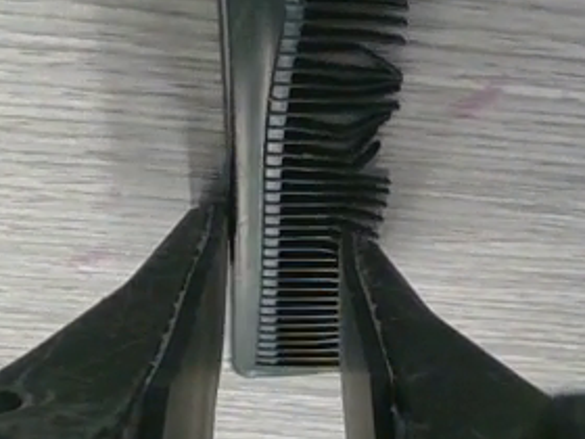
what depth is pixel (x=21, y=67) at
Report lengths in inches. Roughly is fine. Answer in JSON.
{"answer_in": 5}
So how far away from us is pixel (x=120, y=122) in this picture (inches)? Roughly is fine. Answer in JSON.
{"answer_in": 5}
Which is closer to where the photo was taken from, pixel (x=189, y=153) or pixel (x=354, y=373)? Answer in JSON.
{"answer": "pixel (x=354, y=373)"}
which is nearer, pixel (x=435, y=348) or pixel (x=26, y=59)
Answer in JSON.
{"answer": "pixel (x=435, y=348)"}
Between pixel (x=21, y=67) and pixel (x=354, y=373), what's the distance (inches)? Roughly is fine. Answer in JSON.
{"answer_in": 3}
